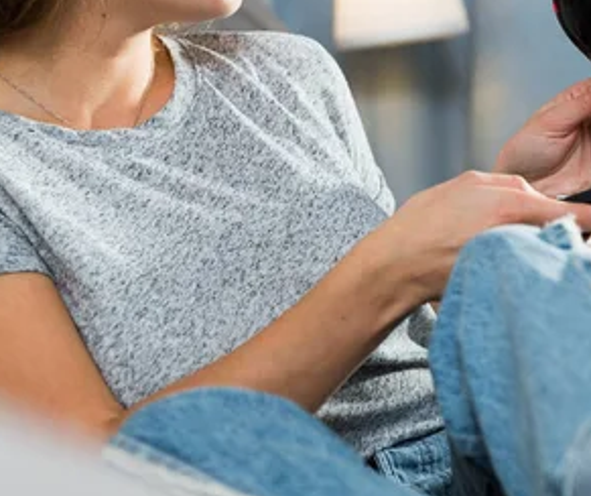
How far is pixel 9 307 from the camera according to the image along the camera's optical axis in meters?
1.24

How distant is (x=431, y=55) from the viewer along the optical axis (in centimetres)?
296

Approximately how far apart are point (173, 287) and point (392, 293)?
0.24 meters

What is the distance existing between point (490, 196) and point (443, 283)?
75 mm

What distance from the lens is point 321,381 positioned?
119 centimetres

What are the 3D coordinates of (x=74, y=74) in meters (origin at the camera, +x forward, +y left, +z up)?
(1.52, 0.21, 0.16)

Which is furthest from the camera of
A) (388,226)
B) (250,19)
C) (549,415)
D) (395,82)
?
(395,82)

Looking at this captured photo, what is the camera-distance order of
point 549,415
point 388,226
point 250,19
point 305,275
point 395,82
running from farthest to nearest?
point 395,82
point 250,19
point 305,275
point 388,226
point 549,415

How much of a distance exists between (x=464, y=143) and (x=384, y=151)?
146 mm

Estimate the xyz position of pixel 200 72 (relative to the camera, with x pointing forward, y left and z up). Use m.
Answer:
(1.61, 0.09, 0.17)

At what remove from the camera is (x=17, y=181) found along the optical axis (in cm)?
135

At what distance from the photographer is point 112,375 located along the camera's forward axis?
4.27 ft

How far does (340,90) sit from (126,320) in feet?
1.52

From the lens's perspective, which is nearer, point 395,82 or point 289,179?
point 289,179

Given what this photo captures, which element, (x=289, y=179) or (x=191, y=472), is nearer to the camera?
(x=191, y=472)

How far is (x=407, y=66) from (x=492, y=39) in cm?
16

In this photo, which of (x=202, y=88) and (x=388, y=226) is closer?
(x=388, y=226)

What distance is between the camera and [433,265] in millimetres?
1140

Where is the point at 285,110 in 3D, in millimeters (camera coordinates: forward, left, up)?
(1578, 10, 132)

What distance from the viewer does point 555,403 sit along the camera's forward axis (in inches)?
32.6

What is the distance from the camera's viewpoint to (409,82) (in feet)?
9.70

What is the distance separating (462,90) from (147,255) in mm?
1680

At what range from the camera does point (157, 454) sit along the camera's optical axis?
900 mm
